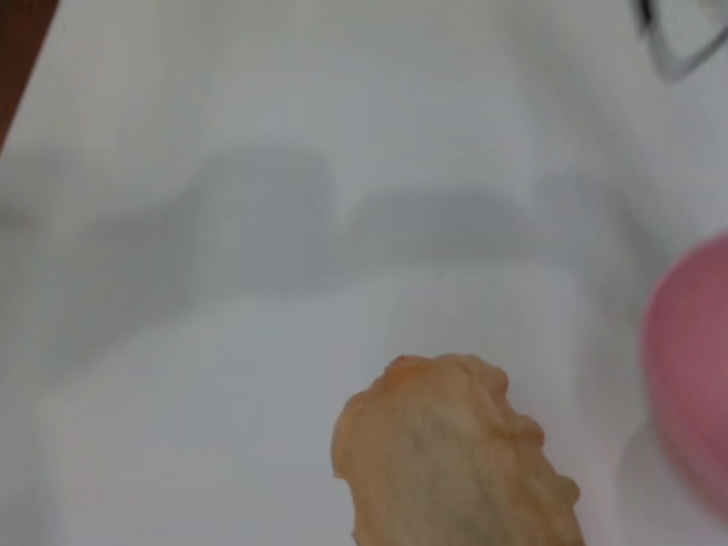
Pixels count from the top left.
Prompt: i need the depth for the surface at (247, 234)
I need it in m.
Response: Roughly 0.404 meters.

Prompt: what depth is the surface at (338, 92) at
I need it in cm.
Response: Approximately 48.9 centimeters.

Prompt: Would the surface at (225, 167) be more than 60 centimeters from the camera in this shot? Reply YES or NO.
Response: NO

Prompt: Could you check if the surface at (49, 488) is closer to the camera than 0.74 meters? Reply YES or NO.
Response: YES

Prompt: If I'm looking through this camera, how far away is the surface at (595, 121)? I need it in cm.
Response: That's 52.2 centimeters.

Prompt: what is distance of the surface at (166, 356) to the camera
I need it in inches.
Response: 13.8 inches, roughly.

